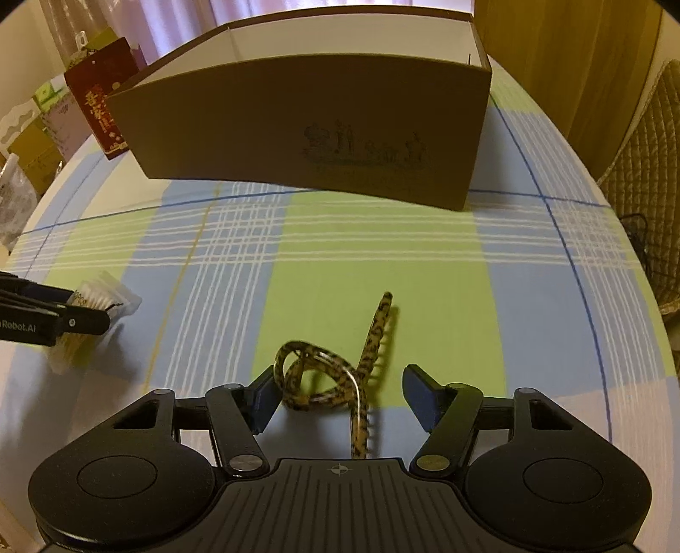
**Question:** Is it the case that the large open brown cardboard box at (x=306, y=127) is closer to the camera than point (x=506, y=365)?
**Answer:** No

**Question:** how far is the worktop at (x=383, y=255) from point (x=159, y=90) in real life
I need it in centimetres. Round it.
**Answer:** 23 cm

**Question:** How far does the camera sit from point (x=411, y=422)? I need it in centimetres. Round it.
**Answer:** 15 cm

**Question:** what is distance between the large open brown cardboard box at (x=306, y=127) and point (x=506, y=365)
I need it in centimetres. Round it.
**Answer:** 20 cm

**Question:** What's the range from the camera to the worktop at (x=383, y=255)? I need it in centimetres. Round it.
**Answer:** 22 cm

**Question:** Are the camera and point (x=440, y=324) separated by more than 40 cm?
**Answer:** No

